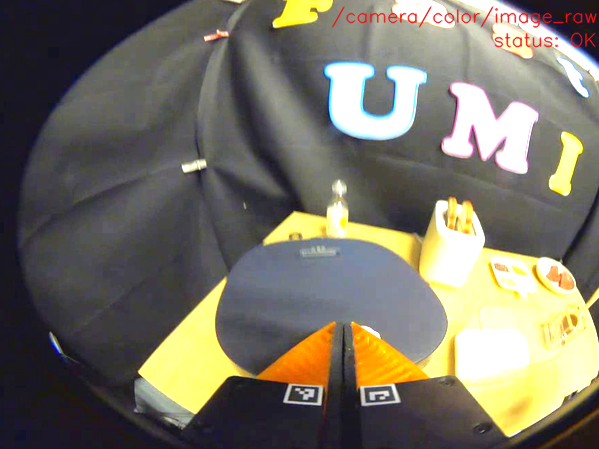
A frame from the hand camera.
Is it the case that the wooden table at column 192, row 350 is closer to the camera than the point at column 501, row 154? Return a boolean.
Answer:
True
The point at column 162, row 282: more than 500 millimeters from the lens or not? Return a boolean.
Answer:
True
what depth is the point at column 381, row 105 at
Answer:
~547 millimeters
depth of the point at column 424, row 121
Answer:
~521 millimeters
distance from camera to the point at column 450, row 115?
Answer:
~478 millimeters
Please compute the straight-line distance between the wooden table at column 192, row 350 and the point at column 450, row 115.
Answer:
~958 millimeters
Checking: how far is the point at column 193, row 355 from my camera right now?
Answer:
~313 millimeters
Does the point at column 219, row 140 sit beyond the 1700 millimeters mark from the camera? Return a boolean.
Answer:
False
